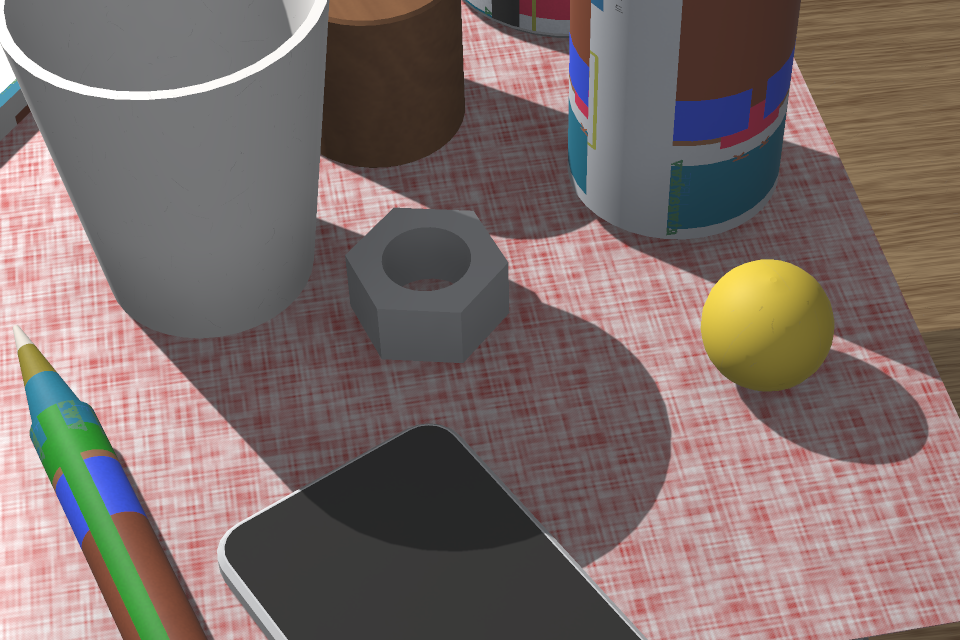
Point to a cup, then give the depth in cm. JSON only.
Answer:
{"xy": [184, 160], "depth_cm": 45.9}

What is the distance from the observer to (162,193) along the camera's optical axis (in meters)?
0.468

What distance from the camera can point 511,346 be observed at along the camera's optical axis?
1.690ft

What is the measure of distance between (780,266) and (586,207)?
82mm

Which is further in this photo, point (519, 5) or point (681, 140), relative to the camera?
point (519, 5)

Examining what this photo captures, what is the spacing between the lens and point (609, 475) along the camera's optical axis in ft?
1.589

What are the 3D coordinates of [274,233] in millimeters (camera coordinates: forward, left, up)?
(497, 54, 23)

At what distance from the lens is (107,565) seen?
45.0 cm

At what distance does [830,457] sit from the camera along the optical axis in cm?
48.6

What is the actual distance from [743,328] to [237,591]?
0.468 ft

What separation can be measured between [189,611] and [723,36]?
0.195 metres

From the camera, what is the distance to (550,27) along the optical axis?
59.6 centimetres

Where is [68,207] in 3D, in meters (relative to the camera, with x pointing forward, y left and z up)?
(0.556, 0.121, 0.033)

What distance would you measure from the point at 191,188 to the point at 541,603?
0.437 ft

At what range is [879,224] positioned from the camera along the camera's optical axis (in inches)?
61.56

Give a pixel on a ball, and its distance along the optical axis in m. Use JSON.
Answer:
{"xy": [767, 325], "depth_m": 0.477}

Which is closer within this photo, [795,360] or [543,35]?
[795,360]

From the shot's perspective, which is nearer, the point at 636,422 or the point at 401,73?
the point at 636,422

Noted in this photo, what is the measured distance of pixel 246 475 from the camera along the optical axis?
0.487 metres
